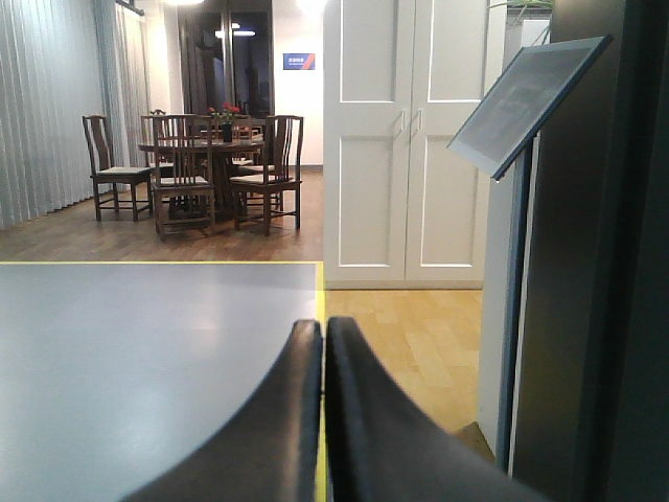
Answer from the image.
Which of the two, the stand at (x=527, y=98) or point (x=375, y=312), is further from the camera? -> point (x=375, y=312)
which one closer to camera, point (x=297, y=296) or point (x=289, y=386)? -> point (x=289, y=386)
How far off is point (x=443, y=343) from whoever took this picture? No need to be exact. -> 2.2 m
